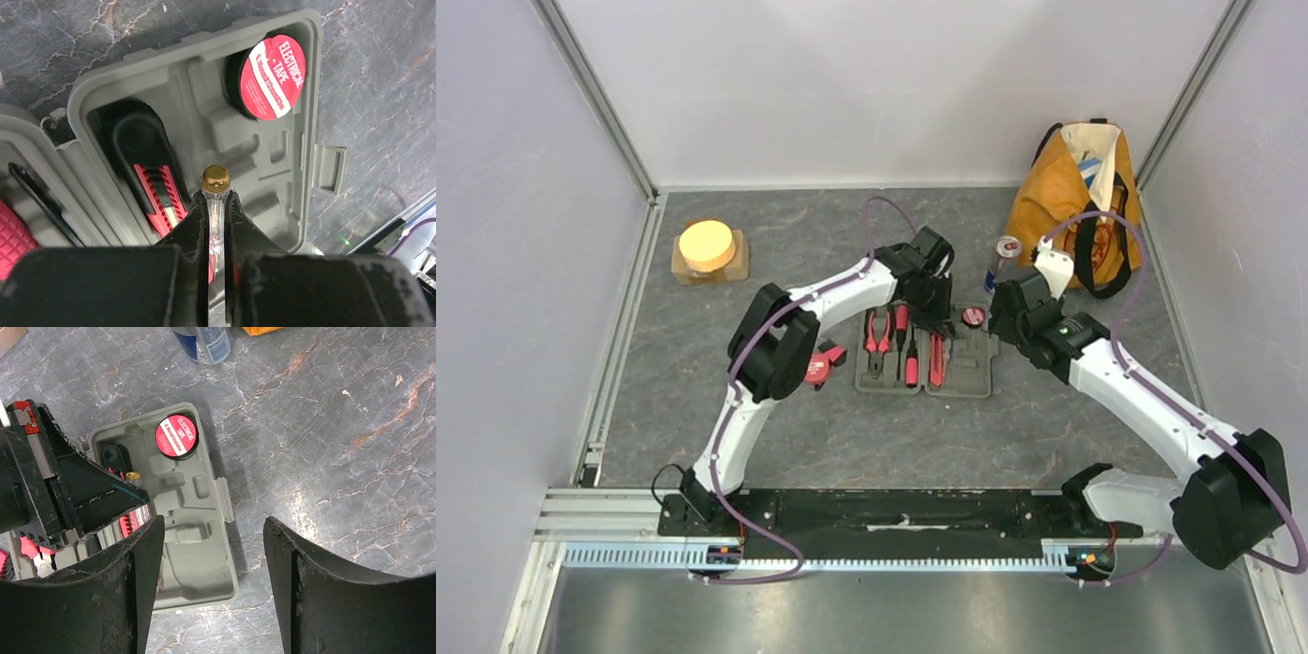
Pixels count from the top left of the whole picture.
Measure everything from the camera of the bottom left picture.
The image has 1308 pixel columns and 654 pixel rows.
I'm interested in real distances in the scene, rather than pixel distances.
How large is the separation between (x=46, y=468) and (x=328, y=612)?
17.9 cm

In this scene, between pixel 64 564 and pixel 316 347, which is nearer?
pixel 316 347

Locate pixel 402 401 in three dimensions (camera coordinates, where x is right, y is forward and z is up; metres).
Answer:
(0.175, 0.249, 0.086)

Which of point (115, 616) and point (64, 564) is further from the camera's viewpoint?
point (64, 564)

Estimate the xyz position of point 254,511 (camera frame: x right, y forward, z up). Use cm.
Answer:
(3.8, 27.9, -2.1)

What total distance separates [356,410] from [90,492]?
0.832ft

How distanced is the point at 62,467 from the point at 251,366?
20.0 cm

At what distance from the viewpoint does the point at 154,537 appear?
12.7 centimetres

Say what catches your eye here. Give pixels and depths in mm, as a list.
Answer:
- tape [176, 436]: 267 mm

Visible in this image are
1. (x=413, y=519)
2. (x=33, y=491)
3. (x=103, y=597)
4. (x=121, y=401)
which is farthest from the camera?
(x=121, y=401)

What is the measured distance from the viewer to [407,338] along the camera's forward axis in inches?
9.69

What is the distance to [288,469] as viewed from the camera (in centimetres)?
27.0

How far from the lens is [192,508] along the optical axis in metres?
0.28

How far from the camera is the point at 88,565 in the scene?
3.29 inches

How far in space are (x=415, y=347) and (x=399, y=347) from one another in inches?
0.51

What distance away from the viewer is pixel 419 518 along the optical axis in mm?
252

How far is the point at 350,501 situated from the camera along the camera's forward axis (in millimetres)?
262

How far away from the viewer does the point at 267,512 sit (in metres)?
0.28
